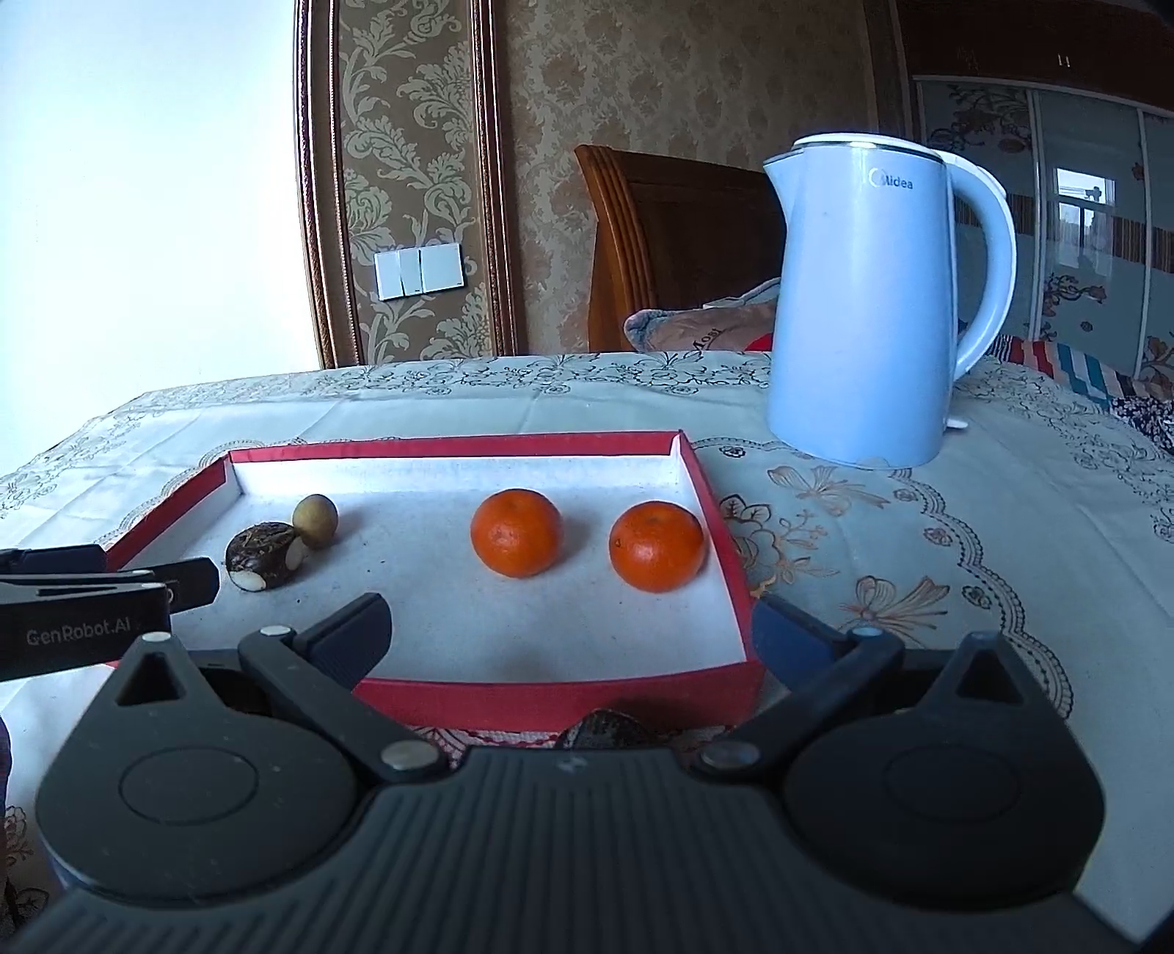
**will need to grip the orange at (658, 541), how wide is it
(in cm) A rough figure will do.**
The orange at (658, 541): about 4 cm.

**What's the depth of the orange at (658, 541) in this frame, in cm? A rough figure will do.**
23 cm.

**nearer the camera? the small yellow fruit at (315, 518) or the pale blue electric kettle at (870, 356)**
Closer: the small yellow fruit

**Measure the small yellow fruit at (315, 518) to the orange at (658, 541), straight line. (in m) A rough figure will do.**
Roughly 0.18 m in a straight line.

